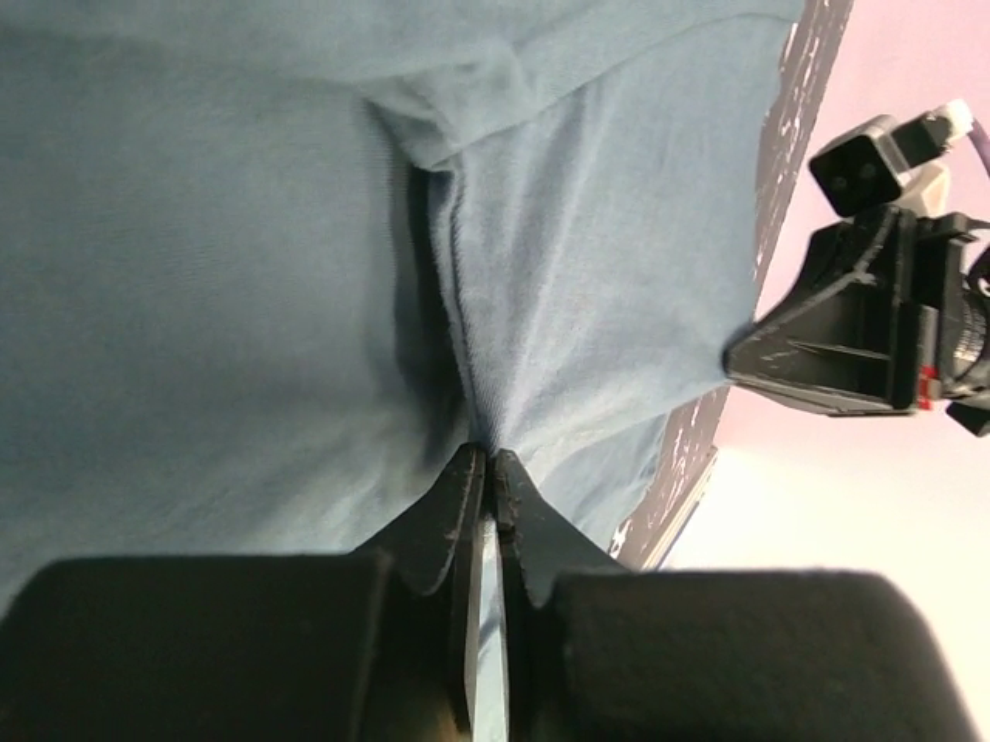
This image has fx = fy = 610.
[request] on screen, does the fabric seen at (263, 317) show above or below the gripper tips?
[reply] In the picture, the fabric seen at (263, 317) is above the gripper tips.
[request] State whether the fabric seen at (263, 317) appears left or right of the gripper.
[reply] Hmm, left.
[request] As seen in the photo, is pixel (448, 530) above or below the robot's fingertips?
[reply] Pixel (448, 530) appears below the robot's fingertips in the photo.
